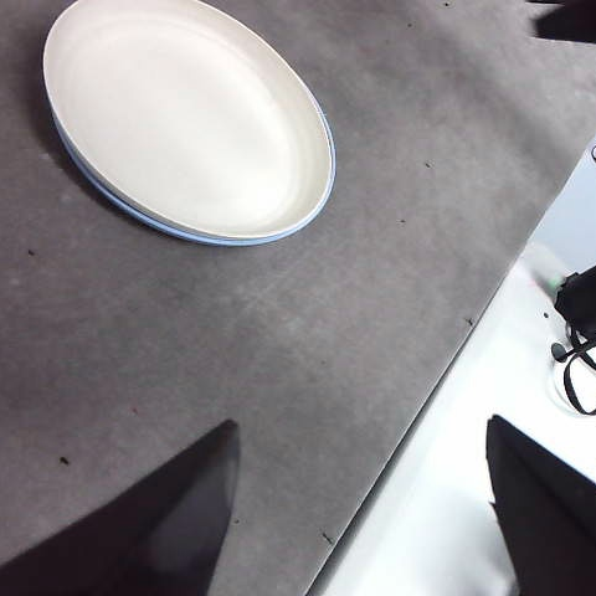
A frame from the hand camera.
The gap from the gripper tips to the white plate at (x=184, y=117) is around 0.36 metres.
